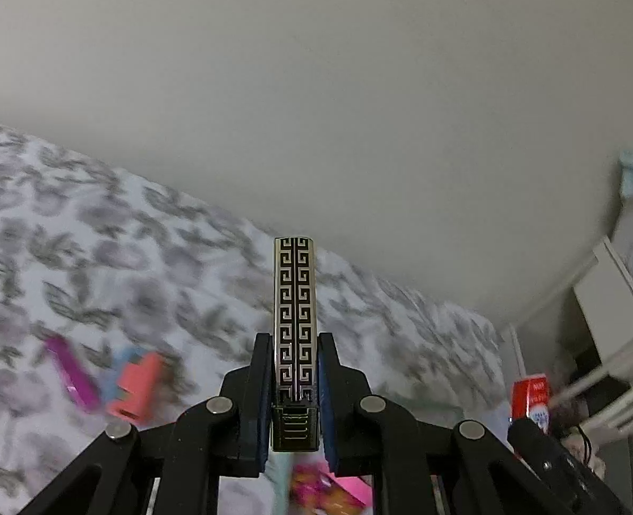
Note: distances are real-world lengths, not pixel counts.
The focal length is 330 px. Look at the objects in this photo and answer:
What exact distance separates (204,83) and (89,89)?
0.189m

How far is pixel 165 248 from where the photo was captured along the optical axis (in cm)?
35.5

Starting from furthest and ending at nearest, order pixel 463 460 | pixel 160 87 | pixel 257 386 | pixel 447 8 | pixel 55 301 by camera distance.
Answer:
1. pixel 160 87
2. pixel 447 8
3. pixel 55 301
4. pixel 257 386
5. pixel 463 460

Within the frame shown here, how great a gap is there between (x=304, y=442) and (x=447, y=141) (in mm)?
395

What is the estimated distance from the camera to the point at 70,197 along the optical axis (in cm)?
33.0

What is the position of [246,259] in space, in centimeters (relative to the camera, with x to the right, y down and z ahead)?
(-8.6, 0.3, 39.9)

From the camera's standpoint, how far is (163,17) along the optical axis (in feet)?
0.954

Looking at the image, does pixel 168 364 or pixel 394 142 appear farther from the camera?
pixel 394 142

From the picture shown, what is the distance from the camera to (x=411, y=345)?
1.400 ft

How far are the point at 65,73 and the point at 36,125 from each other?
4.57 inches

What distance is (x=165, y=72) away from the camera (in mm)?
338

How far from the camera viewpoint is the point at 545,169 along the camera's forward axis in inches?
15.11

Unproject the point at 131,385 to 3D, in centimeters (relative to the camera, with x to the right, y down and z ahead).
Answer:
(-15.3, 10.7, 22.6)

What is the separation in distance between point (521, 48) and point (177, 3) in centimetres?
42.7

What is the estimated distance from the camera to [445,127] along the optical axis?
36.9cm

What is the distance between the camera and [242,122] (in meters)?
0.381

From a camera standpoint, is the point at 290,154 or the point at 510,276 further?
the point at 510,276

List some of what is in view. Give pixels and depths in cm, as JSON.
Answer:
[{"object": "bottle", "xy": [531, 397], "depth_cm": 14.8}]
